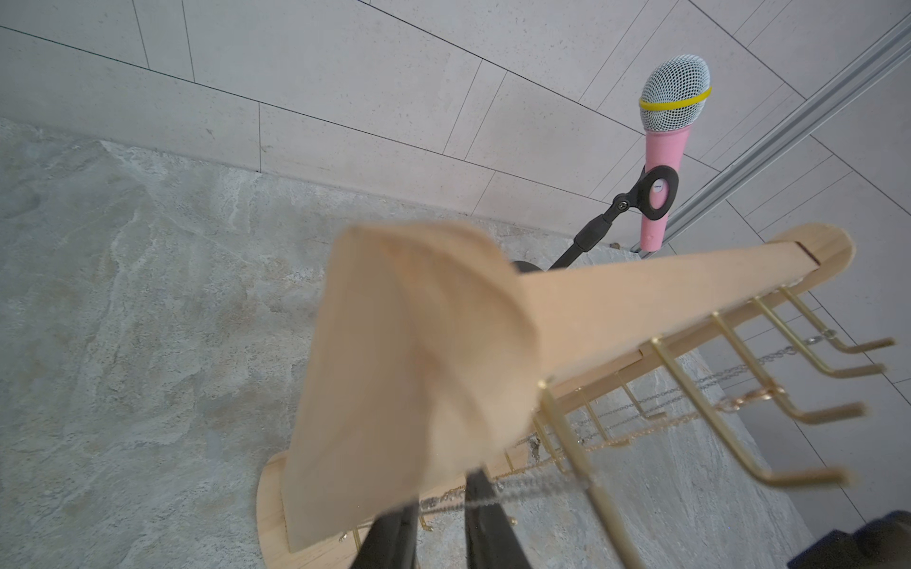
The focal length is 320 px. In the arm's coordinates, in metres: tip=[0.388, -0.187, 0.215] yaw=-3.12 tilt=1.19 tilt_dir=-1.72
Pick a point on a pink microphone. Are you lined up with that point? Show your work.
Pink microphone: at (675, 91)
Where the gripper would land if lowered vertically: (443, 478)
Error right in the image ≈ 0.177 m
Error up in the image ≈ 0.269 m
Image right, in the arm's axes = (cos(yaw), sin(yaw)) = (cos(-3.12), sin(-3.12)) = (-1.000, -0.022)
Image up, in the arm's axes = (-sin(yaw), cos(yaw)) = (0.022, -1.000)
Move = error right × image right + error up × image up = 0.177 × (-1.000, -0.022) + 0.269 × (0.022, -1.000) = (-0.171, -0.273) m
Goal = tip + move = (0.388, -0.187) + (-0.171, -0.273) = (0.217, -0.460) m
Distance to move = √((-0.171)² + (-0.273)²) = 0.322 m
Lined up (within 0.02 m)? 0.322 ≥ 0.02, so no
